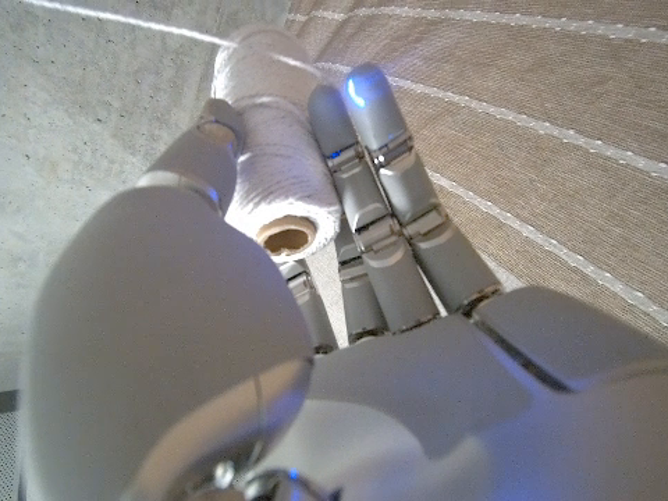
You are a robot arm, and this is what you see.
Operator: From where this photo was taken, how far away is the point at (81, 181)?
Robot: ~81.9 cm
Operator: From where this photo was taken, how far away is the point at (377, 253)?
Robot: ~11.3 cm
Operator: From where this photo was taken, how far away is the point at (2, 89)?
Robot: ~64.2 cm
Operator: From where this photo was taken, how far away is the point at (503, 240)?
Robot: ~44.3 cm
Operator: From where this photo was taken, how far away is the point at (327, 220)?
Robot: ~11.9 cm
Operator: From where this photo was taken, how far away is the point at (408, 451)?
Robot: ~5.3 cm
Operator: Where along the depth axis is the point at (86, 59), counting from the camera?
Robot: ~70.2 cm
